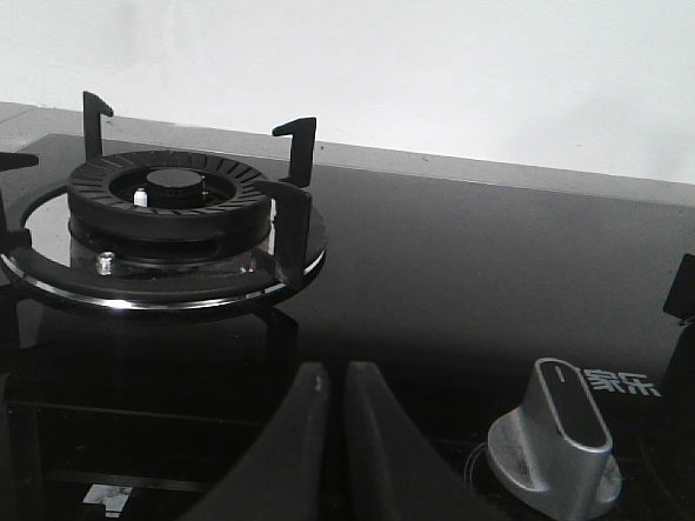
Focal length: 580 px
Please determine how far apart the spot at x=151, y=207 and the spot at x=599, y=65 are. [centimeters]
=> 44.9 cm
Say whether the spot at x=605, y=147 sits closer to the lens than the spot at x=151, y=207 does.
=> no
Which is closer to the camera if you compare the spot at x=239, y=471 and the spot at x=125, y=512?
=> the spot at x=239, y=471
